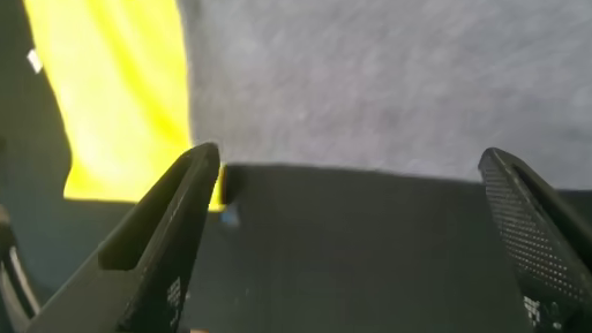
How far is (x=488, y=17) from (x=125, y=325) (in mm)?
242

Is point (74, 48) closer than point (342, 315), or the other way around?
point (342, 315)

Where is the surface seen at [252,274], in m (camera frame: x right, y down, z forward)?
(-0.048, 0.120, 0.415)

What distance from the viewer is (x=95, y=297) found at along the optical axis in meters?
0.074

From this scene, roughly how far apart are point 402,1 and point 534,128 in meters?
0.117

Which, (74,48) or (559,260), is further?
(74,48)

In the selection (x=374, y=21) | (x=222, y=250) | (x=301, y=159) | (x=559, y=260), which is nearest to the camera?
(x=559, y=260)

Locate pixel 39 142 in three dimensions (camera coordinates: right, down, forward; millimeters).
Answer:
(-386, -36, 584)

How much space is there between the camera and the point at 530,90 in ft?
0.721

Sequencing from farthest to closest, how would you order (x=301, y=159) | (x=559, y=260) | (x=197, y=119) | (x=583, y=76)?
(x=197, y=119), (x=301, y=159), (x=583, y=76), (x=559, y=260)

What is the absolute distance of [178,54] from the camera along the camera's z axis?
1.185ft

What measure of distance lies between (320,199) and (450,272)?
0.124 metres

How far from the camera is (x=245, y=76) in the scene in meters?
0.328

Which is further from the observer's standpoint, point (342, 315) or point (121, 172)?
point (121, 172)

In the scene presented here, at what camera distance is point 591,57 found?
0.200 metres

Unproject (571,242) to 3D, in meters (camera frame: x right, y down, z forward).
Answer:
(0.066, 0.018, 0.085)

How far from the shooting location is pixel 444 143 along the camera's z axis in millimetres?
256

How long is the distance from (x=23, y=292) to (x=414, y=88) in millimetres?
1983

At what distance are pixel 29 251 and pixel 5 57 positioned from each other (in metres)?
0.370

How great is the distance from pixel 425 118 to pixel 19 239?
804 mm

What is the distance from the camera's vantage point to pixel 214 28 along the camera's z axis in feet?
1.080

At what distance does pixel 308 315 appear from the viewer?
0.386 meters

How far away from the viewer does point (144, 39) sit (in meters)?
0.379
